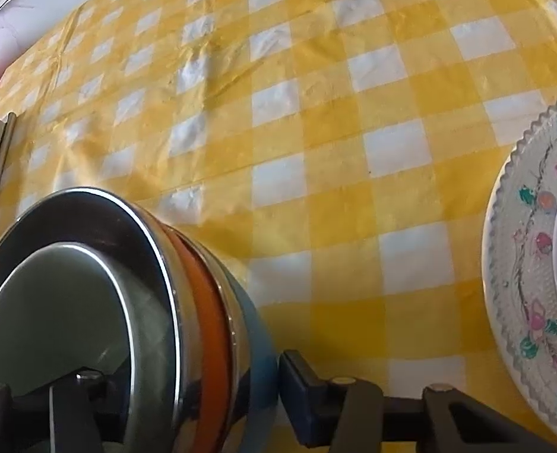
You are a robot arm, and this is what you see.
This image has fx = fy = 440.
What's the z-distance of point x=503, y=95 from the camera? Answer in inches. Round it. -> 7 in
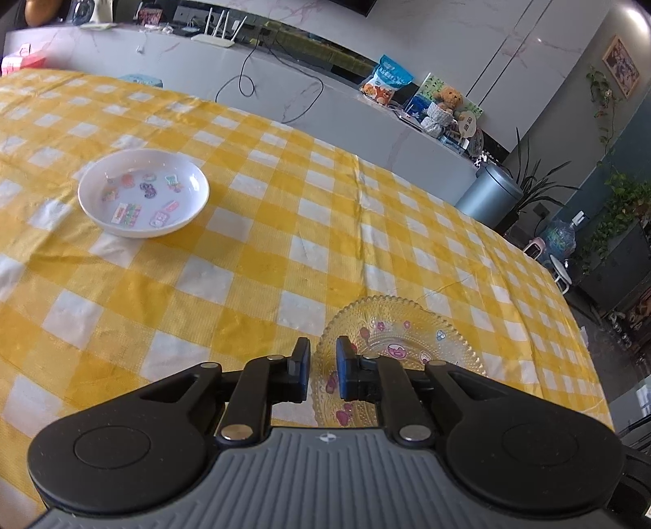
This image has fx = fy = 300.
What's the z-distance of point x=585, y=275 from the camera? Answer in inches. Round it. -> 71 in
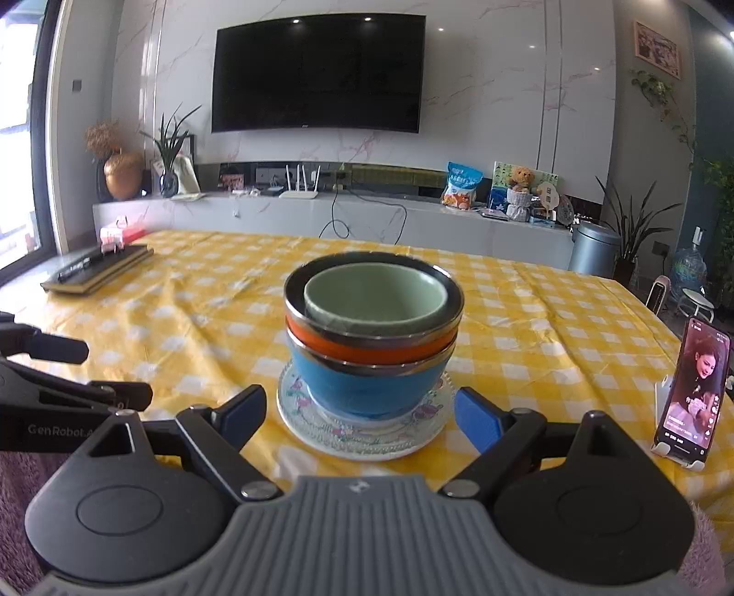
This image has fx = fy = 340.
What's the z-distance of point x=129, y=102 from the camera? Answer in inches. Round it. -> 68 in
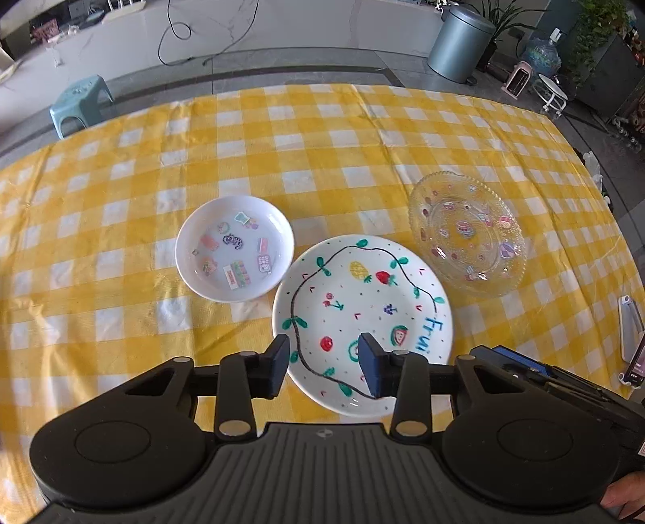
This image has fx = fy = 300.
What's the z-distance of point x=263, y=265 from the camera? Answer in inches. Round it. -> 9 in
